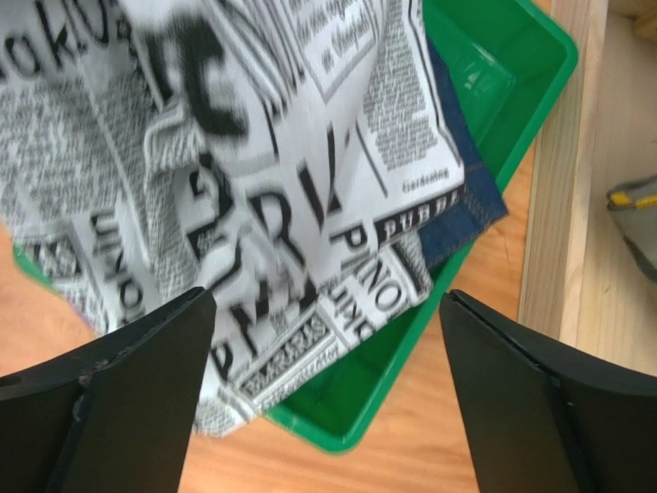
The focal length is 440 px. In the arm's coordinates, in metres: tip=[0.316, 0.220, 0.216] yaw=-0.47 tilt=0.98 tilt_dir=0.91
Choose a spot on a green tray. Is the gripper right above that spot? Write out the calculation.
Green tray: pixel (510, 53)
Spot straight below the gripper: (307, 292)
Offset right in the picture ≈ 0.218 m
Offset up in the picture ≈ 0.203 m
Picture right, in the arm's axes = (cos(yaw), sin(yaw)) = (cos(-0.47), sin(-0.47)) = (0.892, -0.453)
Picture up, in the arm's axes = (-sin(yaw), cos(yaw)) = (0.453, 0.892)
Move = offset right * picture right + offset up * picture up = 0.218 * (0.892, -0.453) + 0.203 * (0.453, 0.892) = (0.286, 0.082) m
Target = tip + move = (0.316, 0.220) + (0.286, 0.082) = (0.602, 0.302) m
Length of the move = sqrt(0.286^2 + 0.082^2) = 0.298 m
Lined up (within 0.02 m)? 0.298 >= 0.02, so no
